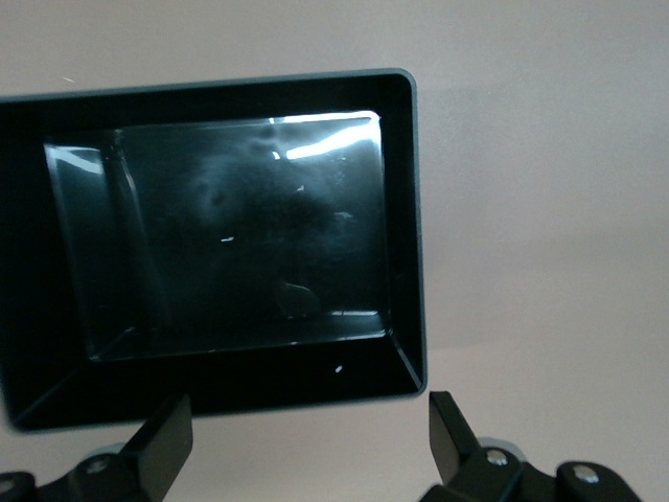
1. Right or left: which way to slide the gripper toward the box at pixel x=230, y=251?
left
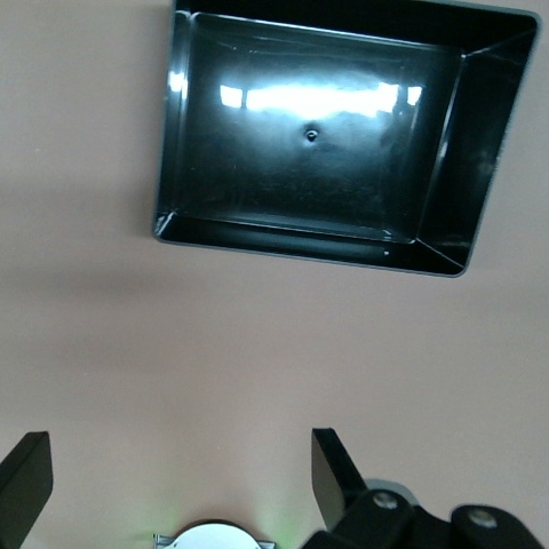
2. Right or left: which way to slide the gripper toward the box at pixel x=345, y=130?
right
